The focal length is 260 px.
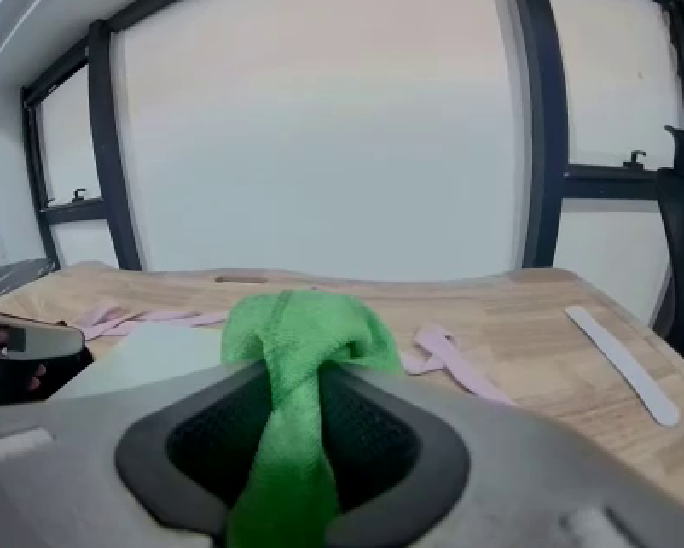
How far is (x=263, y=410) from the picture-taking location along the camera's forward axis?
9.6 cm

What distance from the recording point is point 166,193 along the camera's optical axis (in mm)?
877

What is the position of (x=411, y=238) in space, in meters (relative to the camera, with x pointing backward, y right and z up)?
(-0.841, 0.231, 0.114)

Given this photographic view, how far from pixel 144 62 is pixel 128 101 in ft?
0.606

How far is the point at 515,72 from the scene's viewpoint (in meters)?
0.582

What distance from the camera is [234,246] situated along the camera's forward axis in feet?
3.072

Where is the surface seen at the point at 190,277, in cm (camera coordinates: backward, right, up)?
(-51.9, -33.7, -1.5)

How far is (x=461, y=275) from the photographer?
0.876 m

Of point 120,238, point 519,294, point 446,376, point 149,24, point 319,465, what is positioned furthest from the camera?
point 120,238

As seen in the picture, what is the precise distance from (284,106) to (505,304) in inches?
31.15

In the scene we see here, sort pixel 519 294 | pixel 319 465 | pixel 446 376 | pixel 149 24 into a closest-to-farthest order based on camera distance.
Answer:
pixel 319 465, pixel 446 376, pixel 519 294, pixel 149 24

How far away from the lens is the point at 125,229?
0.927 meters

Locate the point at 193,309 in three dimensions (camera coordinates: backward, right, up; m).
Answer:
(-0.401, -0.252, -0.068)

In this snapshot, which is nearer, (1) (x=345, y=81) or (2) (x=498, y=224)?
(1) (x=345, y=81)

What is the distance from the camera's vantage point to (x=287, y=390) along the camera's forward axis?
0.100 m

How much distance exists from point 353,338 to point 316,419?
1.45 inches

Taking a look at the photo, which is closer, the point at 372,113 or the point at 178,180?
the point at 372,113

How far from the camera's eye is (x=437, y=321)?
0.361 meters

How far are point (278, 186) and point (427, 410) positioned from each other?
85.1 centimetres

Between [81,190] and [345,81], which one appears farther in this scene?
[81,190]

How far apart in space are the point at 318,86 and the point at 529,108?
65.0 centimetres

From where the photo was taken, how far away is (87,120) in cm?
74.5

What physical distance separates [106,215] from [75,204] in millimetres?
342
